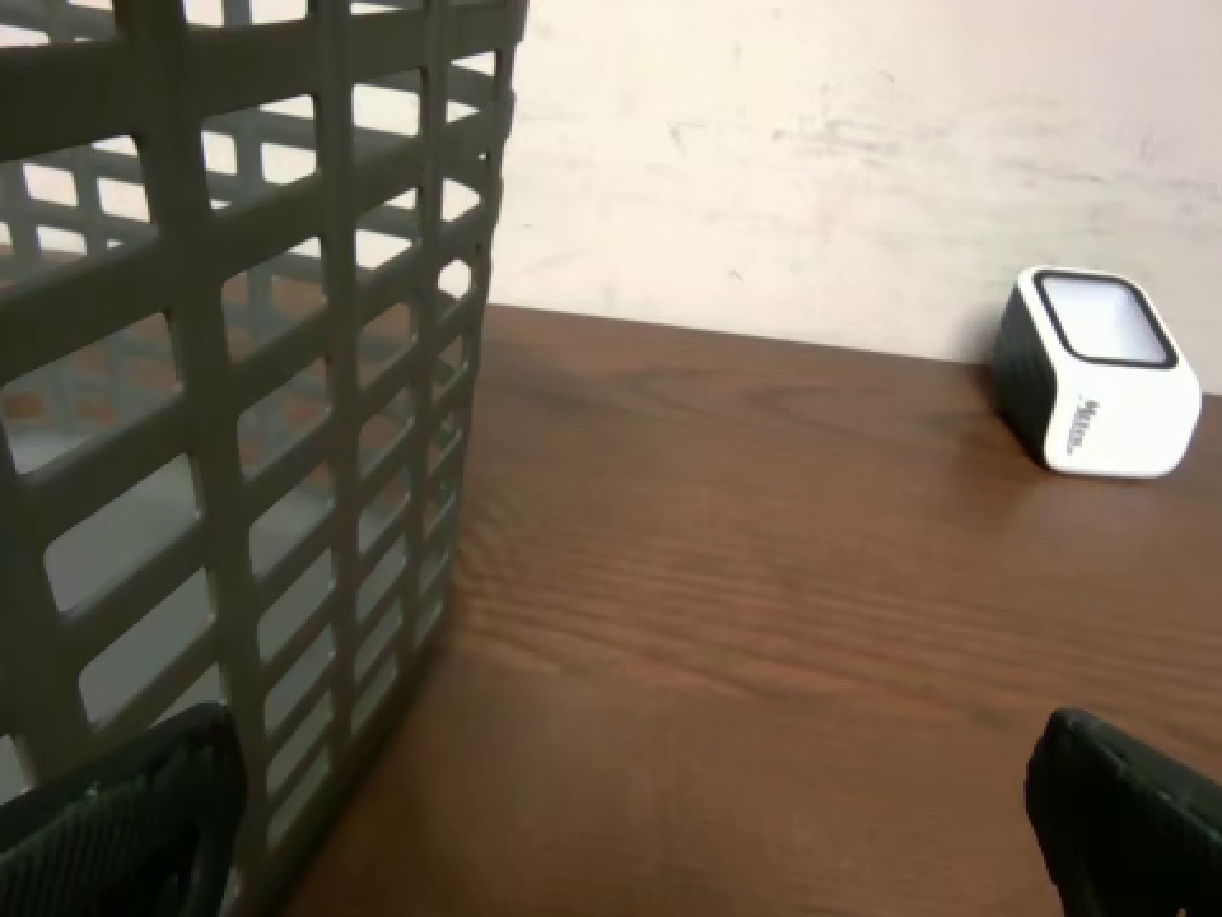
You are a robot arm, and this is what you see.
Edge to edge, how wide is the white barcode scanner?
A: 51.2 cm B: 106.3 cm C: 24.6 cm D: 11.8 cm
D: 11.8 cm
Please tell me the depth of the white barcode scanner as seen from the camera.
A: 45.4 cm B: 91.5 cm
A: 45.4 cm
